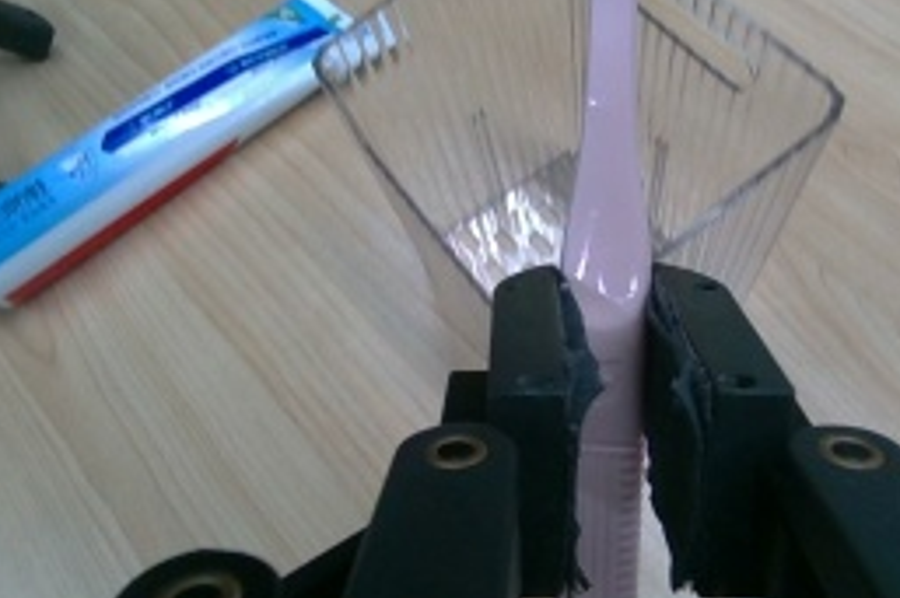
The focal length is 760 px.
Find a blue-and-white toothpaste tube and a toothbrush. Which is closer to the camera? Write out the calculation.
Blue-and-white toothpaste tube: pixel (15, 243), depth ≈ 28.5 cm
Toothbrush: pixel (607, 239), depth ≈ 9.4 cm
Depths: 9.4 < 28.5
Closer to the camera: toothbrush
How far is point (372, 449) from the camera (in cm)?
26.6
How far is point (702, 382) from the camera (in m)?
0.078
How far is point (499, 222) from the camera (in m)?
0.300
